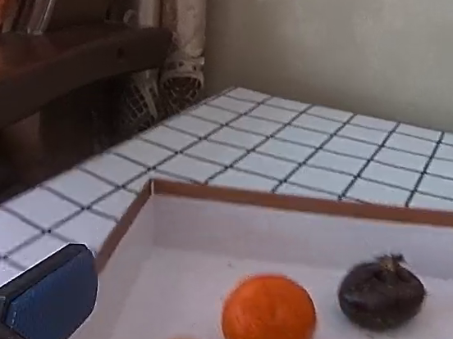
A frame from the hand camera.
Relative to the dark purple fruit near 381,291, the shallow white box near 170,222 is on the left in the image.
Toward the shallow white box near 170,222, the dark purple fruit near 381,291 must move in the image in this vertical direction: up.
